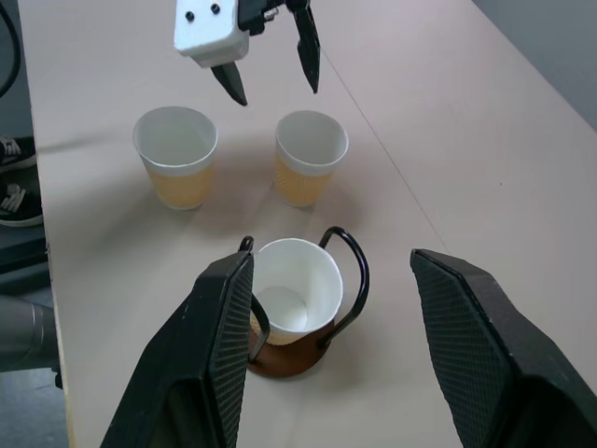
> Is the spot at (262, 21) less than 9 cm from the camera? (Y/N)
N
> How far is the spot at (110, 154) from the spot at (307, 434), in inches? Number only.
13.3
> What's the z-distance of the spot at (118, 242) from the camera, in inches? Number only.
13.7
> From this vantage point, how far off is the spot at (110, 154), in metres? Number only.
0.393
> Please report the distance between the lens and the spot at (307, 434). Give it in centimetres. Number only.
29.9
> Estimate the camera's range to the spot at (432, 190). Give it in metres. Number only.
0.458
